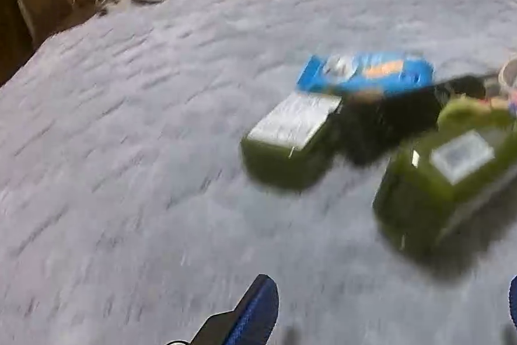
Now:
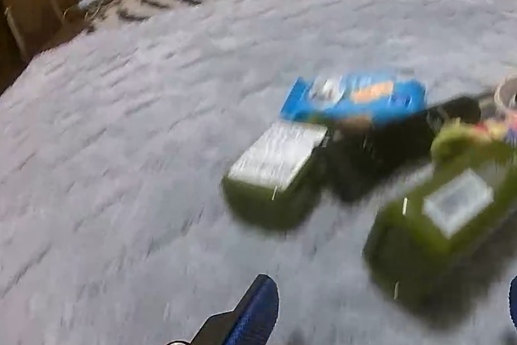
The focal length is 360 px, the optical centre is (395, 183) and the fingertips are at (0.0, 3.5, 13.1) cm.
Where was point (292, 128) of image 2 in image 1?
[308, 97]
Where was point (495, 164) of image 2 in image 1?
[497, 128]
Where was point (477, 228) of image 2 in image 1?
[479, 183]
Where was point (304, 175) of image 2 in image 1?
[319, 139]
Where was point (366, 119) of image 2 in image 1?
[378, 92]
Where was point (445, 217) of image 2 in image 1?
[449, 167]
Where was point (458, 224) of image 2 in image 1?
[461, 174]
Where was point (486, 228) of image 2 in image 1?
[487, 185]
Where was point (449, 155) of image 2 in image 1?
[454, 125]
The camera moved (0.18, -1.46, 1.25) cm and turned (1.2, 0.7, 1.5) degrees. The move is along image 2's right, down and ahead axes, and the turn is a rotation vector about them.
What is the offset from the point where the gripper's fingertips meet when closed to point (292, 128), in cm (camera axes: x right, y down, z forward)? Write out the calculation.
In image 1: (308, 97)
Lens distortion: small
Without the rotation = (308, 97) rotated by (-1.2, -0.7, -1.5) degrees = (302, 107)
Shift in y = 107 - 128 = -21 px
Pixels from centre = 107 - 183 = -76 px
Depth = (focal length · move down - pixels from centre · move ahead) / shift = (360 · (-1.46) - (-76) · 1.25) / (-21) = (-525.6 - (-95)) / (-21) = -430.6 / (-21) = 20.5 cm
Right of the camera ≈ -6.1 cm
Down from the camera ≈ -3.3 cm
Offset = (right, down, depth) - fingertips = (-6.1, -3.3, 20.5) - (0.0, 3.5, 13.1) = (-6.1, -6.8, 7.4) cm
Between the fingers? no
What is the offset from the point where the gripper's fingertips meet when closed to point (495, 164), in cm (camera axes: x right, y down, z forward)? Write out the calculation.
In image 1: (497, 128)
Lens distortion: small
Without the rotation = (497, 128) rotated by (-1.2, -0.7, -1.5) degrees = (491, 133)
Shift in y = 133 - 164 = -31 px
Pixels from centre = 133 - 183 = -50 px
Depth = (focal length · move down - pixels from centre · move ahead) / shift = (360 · (-1.46) - (-50) · 1.25) / (-31) = (-525.6 - (-62.5)) / (-31) = -463.1 / (-31) = 14.9 cm
Right of the camera = (x - centre x) · depth / focal length = (495 - 395) · 14.9 / 360 = 4.1 cm
Down from the camera = (y - centre y) · depth / focal length = (164 - 183) · 14.9 / 360 = -0.8 cm
Offset = (right, down, depth) - fingertips = (4.1, -0.8, 14.9) - (0.0, 3.5, 13.1) = (4.1, -4.3, 1.8) cm
Between the fingers? no
